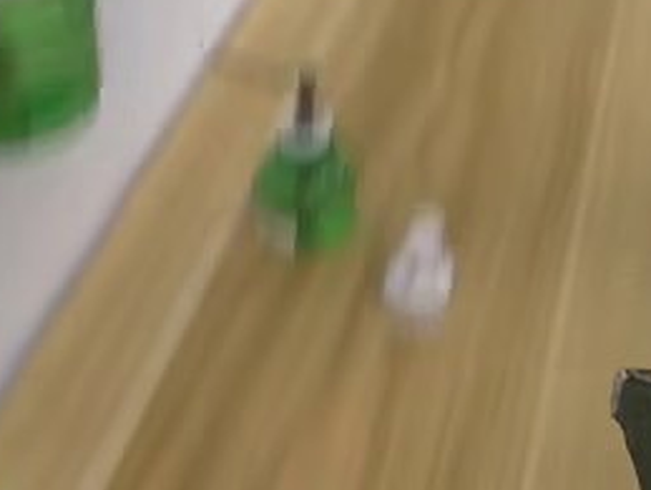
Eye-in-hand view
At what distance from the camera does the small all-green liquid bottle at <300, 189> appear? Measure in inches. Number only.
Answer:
15.7
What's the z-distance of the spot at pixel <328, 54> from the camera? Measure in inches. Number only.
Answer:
20.4
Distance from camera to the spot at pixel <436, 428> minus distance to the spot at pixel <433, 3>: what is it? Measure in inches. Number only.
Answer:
-7.7
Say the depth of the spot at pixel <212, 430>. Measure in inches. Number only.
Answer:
13.9
